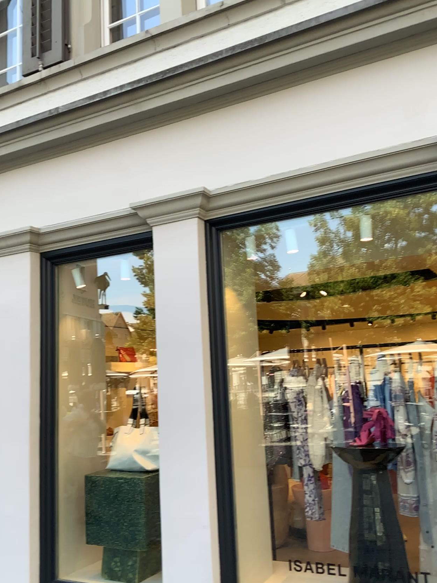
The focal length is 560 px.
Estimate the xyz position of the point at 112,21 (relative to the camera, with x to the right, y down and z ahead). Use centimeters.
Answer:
(-78, -200, 417)

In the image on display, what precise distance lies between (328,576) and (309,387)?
46.0 inches

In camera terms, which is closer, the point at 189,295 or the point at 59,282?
the point at 189,295

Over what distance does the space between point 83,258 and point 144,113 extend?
1.09 metres

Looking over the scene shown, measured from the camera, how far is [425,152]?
2684 mm

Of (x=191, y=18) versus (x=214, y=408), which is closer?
(x=214, y=408)

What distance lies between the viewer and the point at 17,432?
3542mm

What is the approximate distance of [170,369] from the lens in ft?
10.2

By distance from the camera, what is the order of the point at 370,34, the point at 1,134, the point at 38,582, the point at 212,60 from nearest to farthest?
the point at 370,34 → the point at 212,60 → the point at 38,582 → the point at 1,134

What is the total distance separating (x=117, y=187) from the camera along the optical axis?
136 inches

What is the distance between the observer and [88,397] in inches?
156

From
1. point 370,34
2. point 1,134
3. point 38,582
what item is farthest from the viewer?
point 1,134

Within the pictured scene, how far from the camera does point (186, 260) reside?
3157 millimetres

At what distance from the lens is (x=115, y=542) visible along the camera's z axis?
3795 mm

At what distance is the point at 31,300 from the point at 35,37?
6.20 feet

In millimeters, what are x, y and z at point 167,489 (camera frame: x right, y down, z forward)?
(-277, 1084, 3039)

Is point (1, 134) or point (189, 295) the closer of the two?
point (189, 295)

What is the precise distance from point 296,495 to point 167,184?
2219 millimetres

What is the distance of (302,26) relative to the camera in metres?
2.81

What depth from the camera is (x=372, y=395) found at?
3750 millimetres

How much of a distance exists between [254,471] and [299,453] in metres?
0.48

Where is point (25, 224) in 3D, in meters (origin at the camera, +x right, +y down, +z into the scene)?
(-1.30, -0.45, 3.75)

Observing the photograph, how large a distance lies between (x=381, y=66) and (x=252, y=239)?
1456 millimetres
